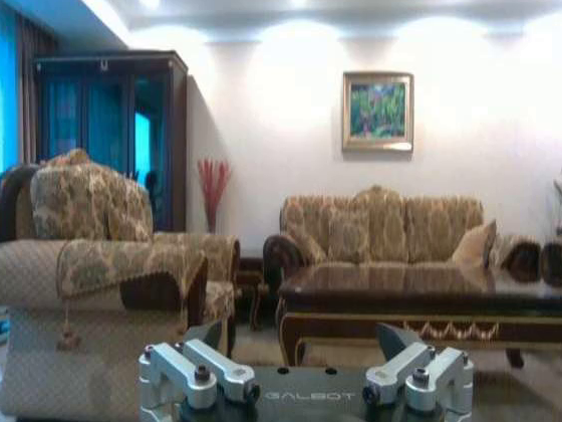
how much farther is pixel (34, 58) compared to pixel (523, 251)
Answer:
About 0.9 m.
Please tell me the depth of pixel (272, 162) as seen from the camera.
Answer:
Pixel (272, 162) sits about 3.7 m away.
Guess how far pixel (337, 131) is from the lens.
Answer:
About 3.6 m from the camera.
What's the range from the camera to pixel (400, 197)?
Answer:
3.4 m, roughly.
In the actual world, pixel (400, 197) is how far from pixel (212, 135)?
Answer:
Roughly 2.1 m.
